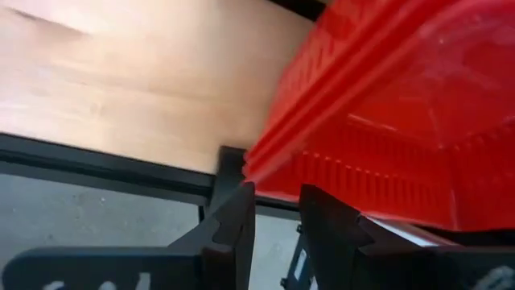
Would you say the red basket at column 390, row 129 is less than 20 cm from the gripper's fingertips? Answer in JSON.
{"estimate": true}
